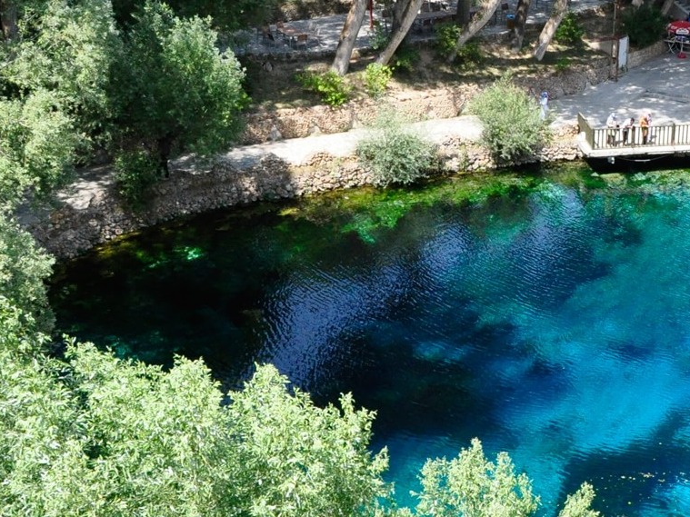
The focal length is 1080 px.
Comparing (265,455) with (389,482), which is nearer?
(265,455)

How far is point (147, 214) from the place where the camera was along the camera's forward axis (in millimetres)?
38314

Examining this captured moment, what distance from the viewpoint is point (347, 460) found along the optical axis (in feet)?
54.1

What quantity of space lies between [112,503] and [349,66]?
32.2m

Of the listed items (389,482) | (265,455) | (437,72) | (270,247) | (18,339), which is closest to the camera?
(265,455)

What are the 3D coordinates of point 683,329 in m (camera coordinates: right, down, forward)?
(9.84, 2.06, 31.49)

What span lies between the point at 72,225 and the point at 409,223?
38.0 feet

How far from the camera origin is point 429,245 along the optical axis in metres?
36.6

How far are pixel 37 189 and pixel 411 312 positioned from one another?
11.4m

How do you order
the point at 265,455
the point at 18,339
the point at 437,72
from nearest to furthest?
the point at 265,455, the point at 18,339, the point at 437,72

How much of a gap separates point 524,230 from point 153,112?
43.3 ft

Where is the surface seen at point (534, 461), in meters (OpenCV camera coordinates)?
(4.61, 4.94, 26.37)

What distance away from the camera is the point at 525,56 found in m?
47.0

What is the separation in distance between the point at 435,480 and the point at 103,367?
5.82 m

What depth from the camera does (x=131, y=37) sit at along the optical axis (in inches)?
1403

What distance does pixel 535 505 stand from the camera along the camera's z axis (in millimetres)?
18423

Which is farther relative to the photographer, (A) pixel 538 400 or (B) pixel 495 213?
(B) pixel 495 213

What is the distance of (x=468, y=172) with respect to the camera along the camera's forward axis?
41885mm

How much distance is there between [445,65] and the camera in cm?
4551

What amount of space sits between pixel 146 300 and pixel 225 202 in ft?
23.1

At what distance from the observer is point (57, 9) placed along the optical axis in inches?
1191

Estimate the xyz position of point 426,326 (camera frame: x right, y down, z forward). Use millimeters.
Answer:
(2414, 2012, 31958)
